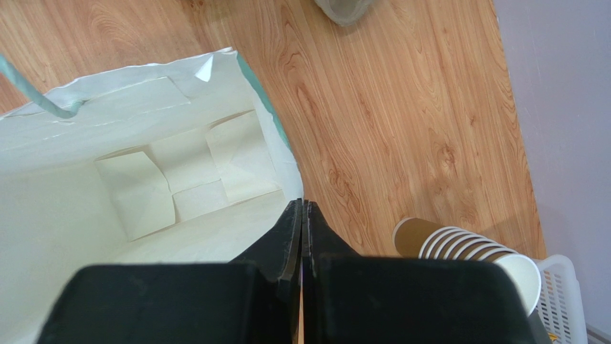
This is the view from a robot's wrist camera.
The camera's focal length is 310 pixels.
Prompt: What's the camera's distance to pixel (568, 107)? Measure in cm. Answer in JSON.
Response: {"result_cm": 44}

Prompt: Give me the depth of pixel (596, 292). Measure in cm. Answer in JSON.
Response: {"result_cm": 53}

Prompt: Depth of pixel (529, 86) minus depth of pixel (17, 104)? Measure in cm. Answer in JSON.
Response: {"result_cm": 14}

